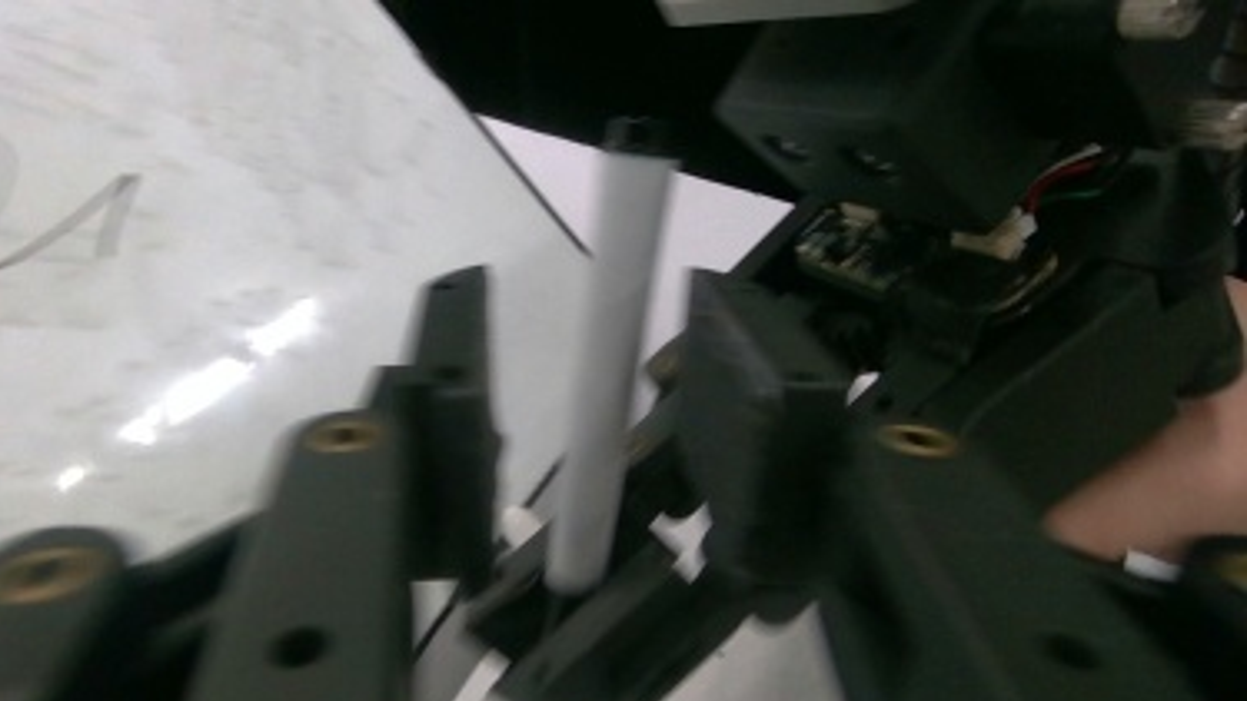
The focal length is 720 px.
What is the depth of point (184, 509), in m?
0.18
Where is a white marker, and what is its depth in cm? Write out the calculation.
Position in the image: (610, 380)
Edge pixels: (578, 592), (644, 122)
Apparent size = √((644 − 578)² + (592 − 122)²) = 475 px
Actual size ≈ 7.5 cm
Depth = focal length × actual size ÷ apparent size = 720 × 7.5 ÷ 475 = 11.4 cm
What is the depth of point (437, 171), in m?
0.27
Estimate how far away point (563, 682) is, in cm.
11.6
